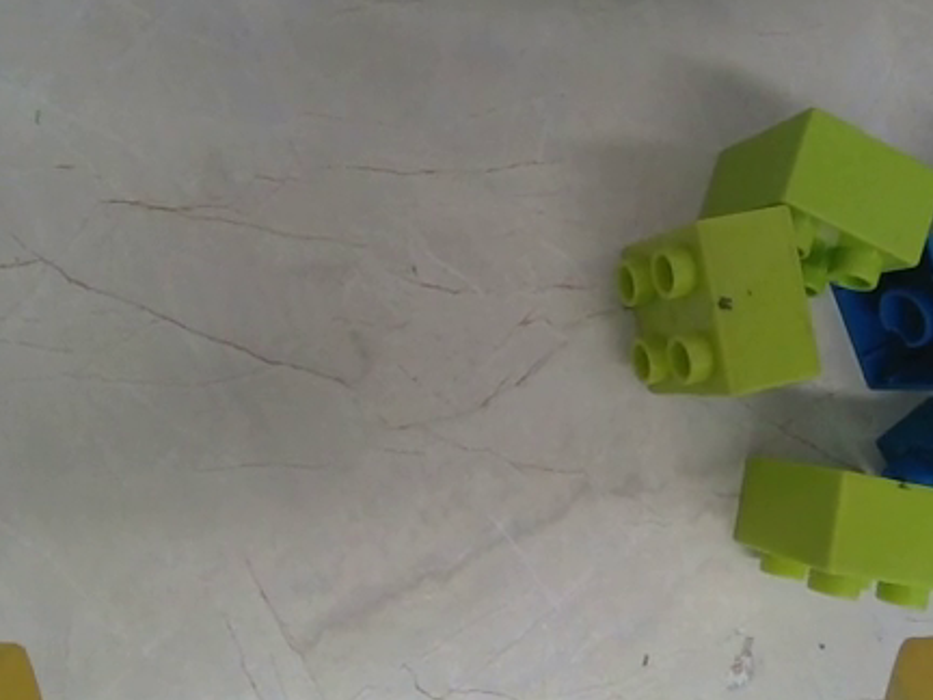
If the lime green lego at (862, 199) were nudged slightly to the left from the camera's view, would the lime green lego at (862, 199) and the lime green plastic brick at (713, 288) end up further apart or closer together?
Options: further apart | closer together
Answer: closer together
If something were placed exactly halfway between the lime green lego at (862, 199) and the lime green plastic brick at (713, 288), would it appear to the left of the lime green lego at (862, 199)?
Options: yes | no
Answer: yes
